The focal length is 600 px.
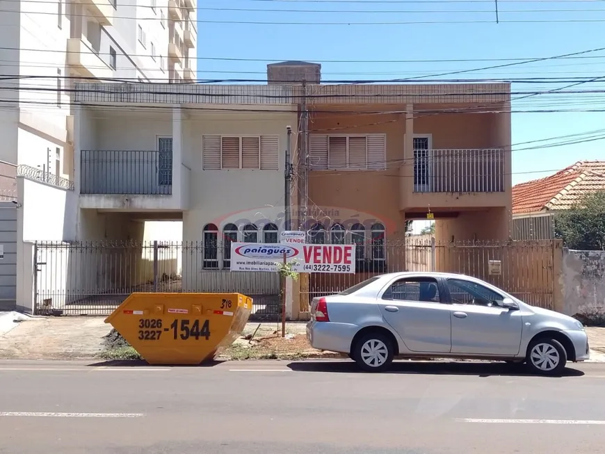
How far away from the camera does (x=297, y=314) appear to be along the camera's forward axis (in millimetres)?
14266

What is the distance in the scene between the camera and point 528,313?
29.5 feet

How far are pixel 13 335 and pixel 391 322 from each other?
8257 mm

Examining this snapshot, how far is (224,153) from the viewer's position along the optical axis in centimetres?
1891

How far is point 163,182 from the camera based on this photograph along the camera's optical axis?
18469 millimetres

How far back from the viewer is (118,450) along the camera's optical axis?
5137mm

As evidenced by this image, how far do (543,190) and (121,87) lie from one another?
15486 millimetres

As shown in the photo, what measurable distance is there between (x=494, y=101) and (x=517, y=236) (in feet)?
17.8

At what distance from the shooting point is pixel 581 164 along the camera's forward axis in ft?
75.5

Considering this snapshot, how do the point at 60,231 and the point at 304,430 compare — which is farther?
the point at 60,231

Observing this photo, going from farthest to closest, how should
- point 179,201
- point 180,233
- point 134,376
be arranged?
1. point 180,233
2. point 179,201
3. point 134,376

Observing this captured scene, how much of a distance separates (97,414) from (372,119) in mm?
14519

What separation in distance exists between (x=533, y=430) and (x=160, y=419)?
12.2 feet

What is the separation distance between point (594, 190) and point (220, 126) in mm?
12428

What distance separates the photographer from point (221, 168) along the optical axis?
61.7ft

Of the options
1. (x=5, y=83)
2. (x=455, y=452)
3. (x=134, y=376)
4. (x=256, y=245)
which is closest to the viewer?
(x=455, y=452)

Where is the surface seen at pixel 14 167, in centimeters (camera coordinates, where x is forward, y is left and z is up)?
(1819, 873, 181)

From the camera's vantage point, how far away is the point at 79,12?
26.3m

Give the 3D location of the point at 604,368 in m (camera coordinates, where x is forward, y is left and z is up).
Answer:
(9.99, -5.04, -2.35)

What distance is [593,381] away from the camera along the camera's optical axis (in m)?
8.64

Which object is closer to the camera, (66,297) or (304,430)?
(304,430)

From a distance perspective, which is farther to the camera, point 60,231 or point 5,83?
point 5,83

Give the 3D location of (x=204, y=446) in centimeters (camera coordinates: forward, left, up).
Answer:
(526, 86, -193)
